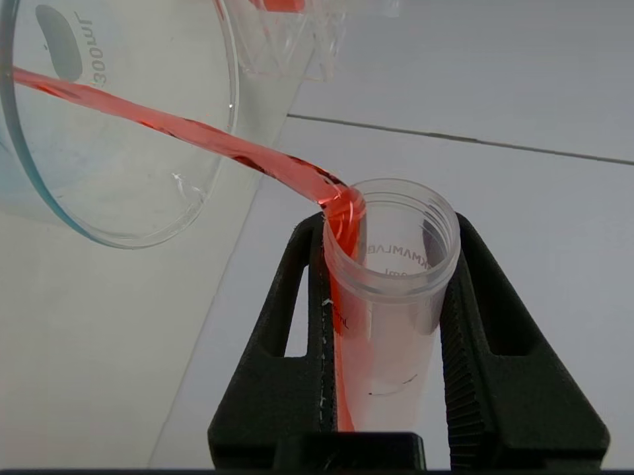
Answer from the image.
### Give me the depth of the surface at (273, 439). Write numbers in words.
Four inches

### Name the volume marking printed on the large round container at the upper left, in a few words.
300 ml

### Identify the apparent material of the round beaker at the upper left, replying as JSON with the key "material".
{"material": "clear glass"}

### Would you say the surface at (63, 375) or the surface at (20, 21) is farther from the camera?
The surface at (63, 375)

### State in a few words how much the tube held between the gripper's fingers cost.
Can't tell from the photo.

### what depth is the tube at (393, 284) at
Write numbers in words.
Five inches

